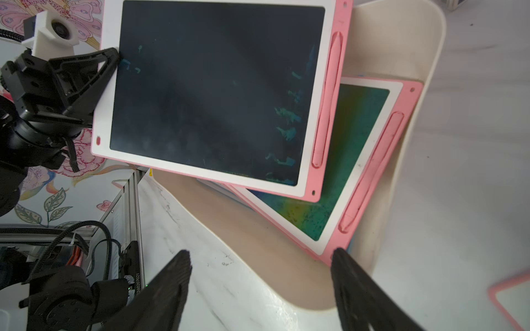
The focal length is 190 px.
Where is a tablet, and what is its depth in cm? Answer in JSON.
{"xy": [218, 101], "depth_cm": 19.1}
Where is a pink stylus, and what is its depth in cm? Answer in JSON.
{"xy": [332, 71], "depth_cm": 16.7}
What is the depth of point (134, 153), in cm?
21.5
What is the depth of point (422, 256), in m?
0.16
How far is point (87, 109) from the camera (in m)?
0.21
